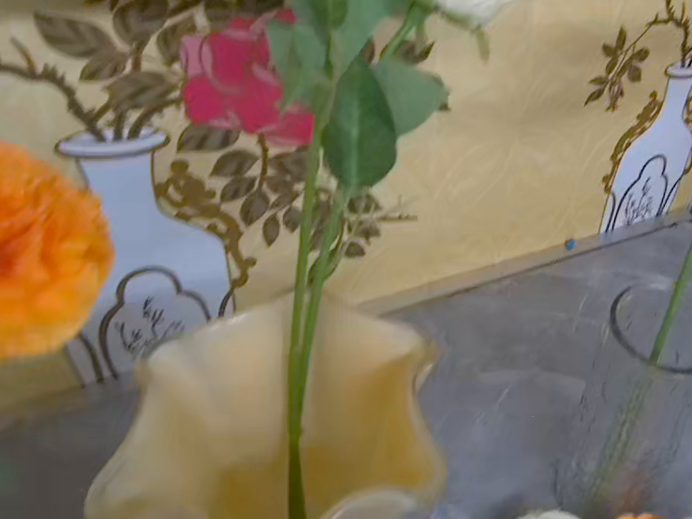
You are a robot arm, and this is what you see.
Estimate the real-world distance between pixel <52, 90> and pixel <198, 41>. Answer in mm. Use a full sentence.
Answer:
Going straight from pixel <52, 90> to pixel <198, 41> covers 90mm.
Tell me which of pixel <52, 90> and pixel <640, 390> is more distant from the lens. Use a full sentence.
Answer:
Between pixel <52, 90> and pixel <640, 390>, the greater distance from the camera belongs to pixel <52, 90>.
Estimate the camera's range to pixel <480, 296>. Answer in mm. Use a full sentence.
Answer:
The z-distance from the camera to pixel <480, 296> is 660mm.
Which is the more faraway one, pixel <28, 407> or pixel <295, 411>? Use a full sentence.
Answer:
Between pixel <28, 407> and pixel <295, 411>, the object deeper in the scene is pixel <28, 407>.
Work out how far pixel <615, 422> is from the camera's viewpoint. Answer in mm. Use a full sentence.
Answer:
In this image, the depth of pixel <615, 422> is roughly 385mm.
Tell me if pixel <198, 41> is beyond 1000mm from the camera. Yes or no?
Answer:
no
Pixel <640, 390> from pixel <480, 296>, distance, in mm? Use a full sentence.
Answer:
The straight-line distance between pixel <640, 390> and pixel <480, 296> is 313mm.
